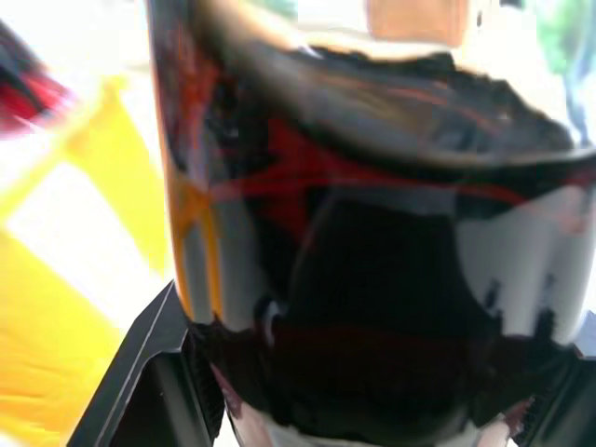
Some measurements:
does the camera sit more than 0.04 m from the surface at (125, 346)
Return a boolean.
true
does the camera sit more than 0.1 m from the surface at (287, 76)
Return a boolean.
false
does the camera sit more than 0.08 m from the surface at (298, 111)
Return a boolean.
false
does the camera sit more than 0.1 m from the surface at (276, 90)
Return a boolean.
false
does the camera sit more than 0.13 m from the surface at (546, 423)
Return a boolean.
false
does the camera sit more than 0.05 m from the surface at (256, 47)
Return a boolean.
true
